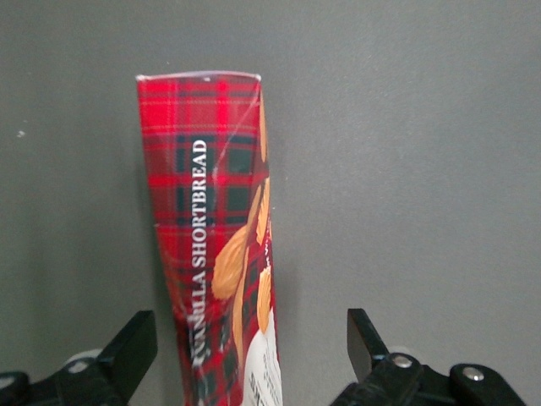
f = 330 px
I want to know how far the red cookie box seen at column 212, row 212 is from the camera. Answer in a sentence.
Answer:
Its depth is about 10.6 cm.
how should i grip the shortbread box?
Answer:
hold it gently by its sides so you don't crush the box or break what's inside.
Estimate how far from the lens the point at column 428, row 282 is. Answer in a sentence.
Answer:
The point at column 428, row 282 sits about 22.8 cm away.
What distance separates the point at column 485, row 340 from the camera? Tell me briefly.
Answer:
Around 23.5 cm.
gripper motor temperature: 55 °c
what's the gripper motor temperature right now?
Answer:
55 °c
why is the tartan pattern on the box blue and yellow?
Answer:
it's mostly red and dark green
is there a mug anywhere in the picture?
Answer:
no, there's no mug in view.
What's the as-the-crow-flies distance from the point at column 141, row 251 to the red cookie box seen at column 212, row 212? Tell me briefly.
Answer:
approx 13.0 cm
